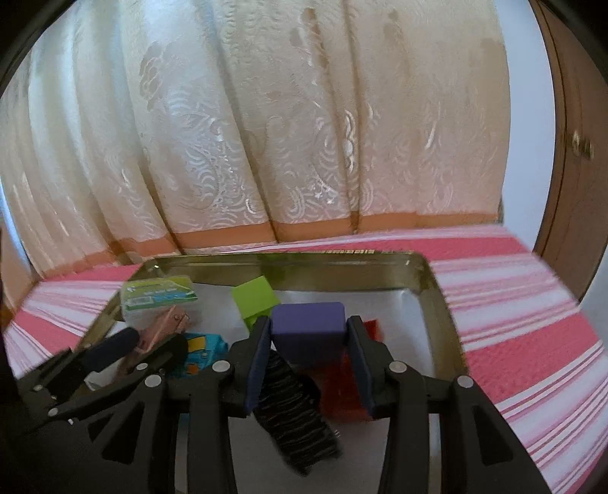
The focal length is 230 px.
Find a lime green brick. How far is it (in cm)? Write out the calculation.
Position in the image: (255, 300)
Edge pixels: (239, 312), (273, 291)
Size in pixels = √((273 − 239)² + (312 − 291)²) = 40 px
Physical size ≈ 3.1 cm
Distance = focal length × physical size / size in pixels = 230 × 3.1 / 40 = 17.8 cm
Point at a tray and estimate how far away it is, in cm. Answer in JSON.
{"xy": [437, 304], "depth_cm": 14.2}
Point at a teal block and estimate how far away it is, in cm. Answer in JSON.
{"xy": [198, 353], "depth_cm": 13.8}
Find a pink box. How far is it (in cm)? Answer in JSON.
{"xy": [163, 327], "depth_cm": 14.0}
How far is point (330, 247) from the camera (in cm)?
29.4
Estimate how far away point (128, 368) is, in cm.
12.7
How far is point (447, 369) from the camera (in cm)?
11.2
